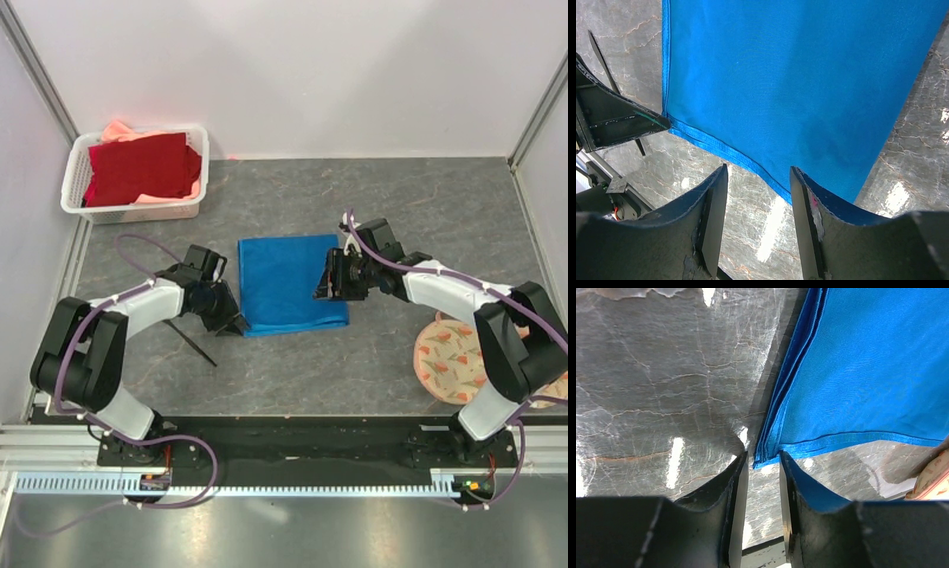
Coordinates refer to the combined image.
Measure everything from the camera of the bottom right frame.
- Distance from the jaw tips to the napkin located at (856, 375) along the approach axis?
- Roughly 1.5 in
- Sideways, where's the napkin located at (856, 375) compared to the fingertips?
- 2.4 in to the right
